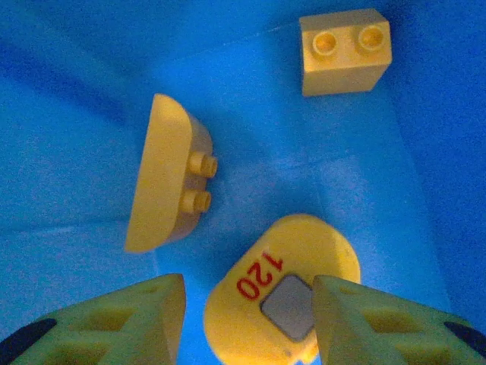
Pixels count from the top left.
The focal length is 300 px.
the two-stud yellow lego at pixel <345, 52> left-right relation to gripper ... right
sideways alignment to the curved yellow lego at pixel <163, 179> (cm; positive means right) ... -3.3
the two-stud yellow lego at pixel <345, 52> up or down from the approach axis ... up
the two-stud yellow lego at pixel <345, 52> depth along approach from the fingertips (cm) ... 5.4
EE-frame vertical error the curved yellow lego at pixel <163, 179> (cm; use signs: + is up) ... +2.1
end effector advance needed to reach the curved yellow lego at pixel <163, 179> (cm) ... 3.5
